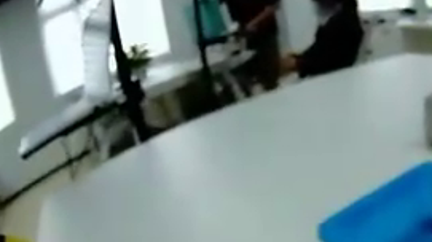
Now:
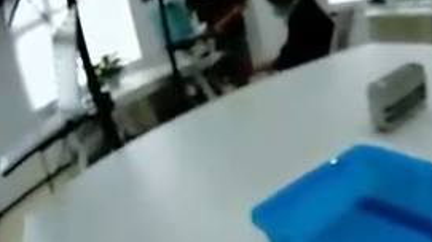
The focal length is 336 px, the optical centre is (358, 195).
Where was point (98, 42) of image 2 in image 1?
[129, 31]
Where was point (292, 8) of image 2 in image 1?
[334, 12]
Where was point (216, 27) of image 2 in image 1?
[248, 27]
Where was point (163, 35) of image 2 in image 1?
[195, 30]
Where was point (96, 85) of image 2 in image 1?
[127, 73]
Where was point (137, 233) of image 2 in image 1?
[169, 235]
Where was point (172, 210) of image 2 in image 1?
[210, 214]
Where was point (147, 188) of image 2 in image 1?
[179, 186]
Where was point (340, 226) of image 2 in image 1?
out of view
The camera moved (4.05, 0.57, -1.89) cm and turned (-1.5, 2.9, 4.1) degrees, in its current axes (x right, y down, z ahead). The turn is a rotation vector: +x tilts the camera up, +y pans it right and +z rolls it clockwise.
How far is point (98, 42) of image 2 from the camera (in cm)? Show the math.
Match in image 1: (129, 31)
Lens distortion: too large to triangulate
Estimated depth ≈ 270.7 cm
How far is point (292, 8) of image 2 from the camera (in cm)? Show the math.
Match in image 1: (334, 12)
Lens distortion: too large to triangulate
Estimated depth ≈ 161.5 cm
